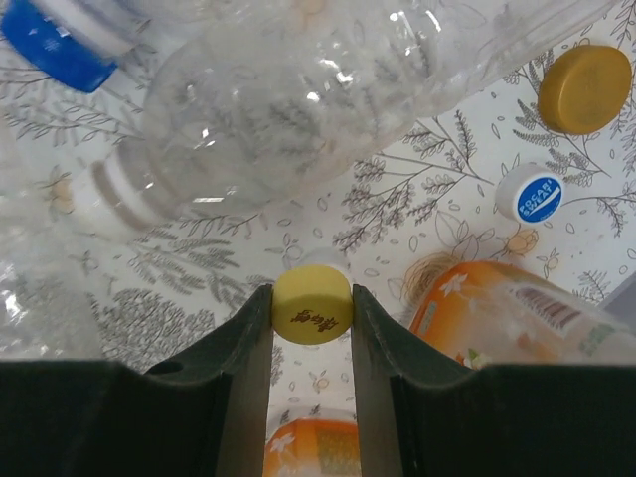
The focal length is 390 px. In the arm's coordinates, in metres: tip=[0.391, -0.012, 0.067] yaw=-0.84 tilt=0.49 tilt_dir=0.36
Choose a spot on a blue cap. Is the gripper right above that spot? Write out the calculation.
Blue cap: at (47, 45)
Where the gripper would land: (314, 293)
Offset right in the image ~ -0.077 m
Offset up in the image ~ 0.085 m
Image right, in the arm's axes = (cos(yaw), sin(yaw)) = (cos(-0.84), sin(-0.84)) = (0.667, -0.745)
Image up, in the arm's axes = (-sin(yaw), cos(yaw)) = (0.745, 0.667)
Move = offset right * image right + offset up * image up = -0.077 * (0.667, -0.745) + 0.085 * (0.745, 0.667) = (0.012, 0.114) m
Goal = tip + move = (0.391, -0.012) + (0.012, 0.114) = (0.403, 0.102) m
Length of the move = sqrt(0.012**2 + 0.114**2) = 0.115 m
Lined up (within 0.02 m)? 0.115 >= 0.02, so no
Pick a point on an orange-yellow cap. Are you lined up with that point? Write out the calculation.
Orange-yellow cap: at (586, 86)
Where the gripper would land: (314, 293)
Offset right in the image ~ 0.136 m
Offset up in the image ~ 0.071 m
Image right, in the arm's axes = (cos(yaw), sin(yaw)) = (cos(-0.84), sin(-0.84)) = (0.667, -0.745)
Image up, in the arm's axes = (-sin(yaw), cos(yaw)) = (0.745, 0.667)
Move = offset right * image right + offset up * image up = 0.136 * (0.667, -0.745) + 0.071 * (0.745, 0.667) = (0.144, -0.054) m
Goal = tip + move = (0.391, -0.012) + (0.144, -0.054) = (0.535, -0.066) m
Length of the move = sqrt(0.144**2 + (-0.054)**2) = 0.154 m
Lined up (within 0.02 m)? 0.154 >= 0.02, so no
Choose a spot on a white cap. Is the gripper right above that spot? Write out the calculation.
White cap: at (529, 196)
Where the gripper would land: (314, 293)
Offset right in the image ~ 0.117 m
Offset up in the image ~ 0.019 m
Image right, in the arm's axes = (cos(yaw), sin(yaw)) = (cos(-0.84), sin(-0.84)) = (0.667, -0.745)
Image up, in the arm's axes = (-sin(yaw), cos(yaw)) = (0.745, 0.667)
Move = offset right * image right + offset up * image up = 0.117 * (0.667, -0.745) + 0.019 * (0.745, 0.667) = (0.092, -0.074) m
Goal = tip + move = (0.391, -0.012) + (0.092, -0.074) = (0.483, -0.086) m
Length of the move = sqrt(0.092**2 + (-0.074)**2) = 0.118 m
Lined up (within 0.02 m)? 0.118 >= 0.02, so no
